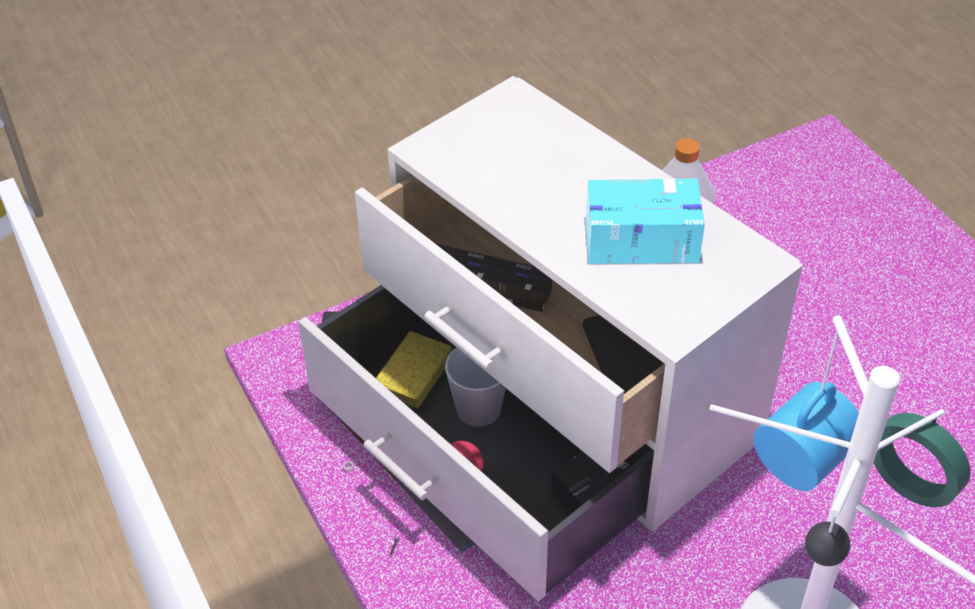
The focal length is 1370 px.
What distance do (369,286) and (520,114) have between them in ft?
5.106

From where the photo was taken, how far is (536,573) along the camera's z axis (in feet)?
5.221

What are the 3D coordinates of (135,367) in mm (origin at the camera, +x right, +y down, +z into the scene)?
(-799, 143, 3111)

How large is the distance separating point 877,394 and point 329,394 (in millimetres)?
793

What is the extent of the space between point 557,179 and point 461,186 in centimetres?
11.8

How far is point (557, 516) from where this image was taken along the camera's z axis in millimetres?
1712

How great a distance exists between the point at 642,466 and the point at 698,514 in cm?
14.9

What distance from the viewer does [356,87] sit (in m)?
3.805

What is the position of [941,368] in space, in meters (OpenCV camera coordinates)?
(0.627, 0.089, 1.891)

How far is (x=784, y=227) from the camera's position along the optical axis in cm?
208.7

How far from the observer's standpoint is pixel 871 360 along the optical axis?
190.3 centimetres

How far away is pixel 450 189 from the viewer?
1671mm

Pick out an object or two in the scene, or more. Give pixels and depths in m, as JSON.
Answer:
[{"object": "ball", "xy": [827, 544], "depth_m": 1.300}, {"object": "box", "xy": [644, 221], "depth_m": 1.539}]

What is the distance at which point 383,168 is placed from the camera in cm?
356.9

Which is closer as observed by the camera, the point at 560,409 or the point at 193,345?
the point at 560,409

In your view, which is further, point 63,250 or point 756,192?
point 63,250

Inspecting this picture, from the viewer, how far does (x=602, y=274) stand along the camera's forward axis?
5.150ft
